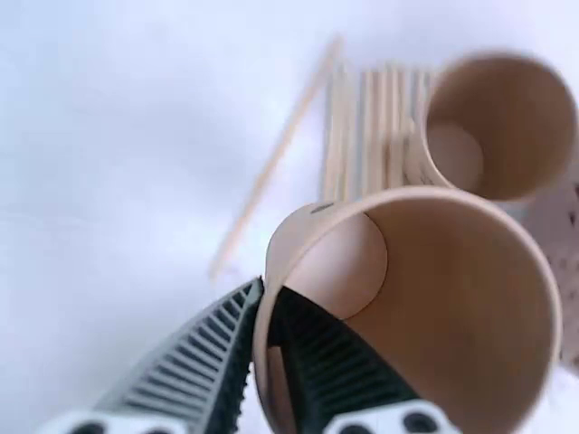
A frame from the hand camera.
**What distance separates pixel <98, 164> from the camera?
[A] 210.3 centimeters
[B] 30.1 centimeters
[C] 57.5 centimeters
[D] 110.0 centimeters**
B

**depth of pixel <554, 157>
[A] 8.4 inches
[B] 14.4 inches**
A

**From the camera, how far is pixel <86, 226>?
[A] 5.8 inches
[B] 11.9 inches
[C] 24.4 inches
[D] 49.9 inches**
B

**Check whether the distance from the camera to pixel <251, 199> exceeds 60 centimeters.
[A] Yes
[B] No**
B

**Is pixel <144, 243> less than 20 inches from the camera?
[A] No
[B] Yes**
B

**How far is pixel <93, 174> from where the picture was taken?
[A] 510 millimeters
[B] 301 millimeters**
B

